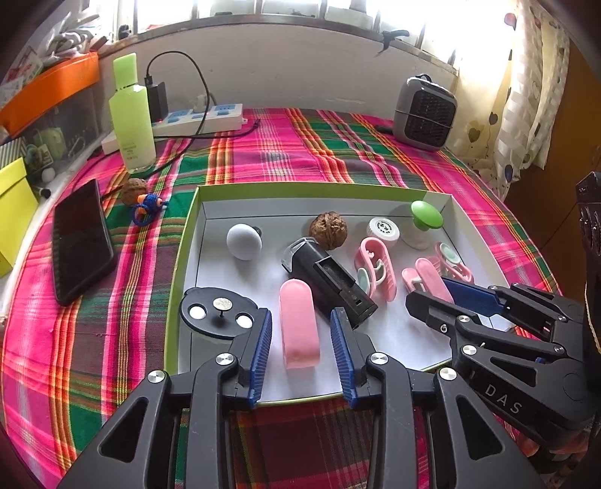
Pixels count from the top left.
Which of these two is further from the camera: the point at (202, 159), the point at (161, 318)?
The point at (202, 159).
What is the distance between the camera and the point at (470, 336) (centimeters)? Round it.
9 centimeters.
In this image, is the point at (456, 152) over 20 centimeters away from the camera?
Yes.
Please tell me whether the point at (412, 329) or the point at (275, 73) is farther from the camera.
The point at (275, 73).
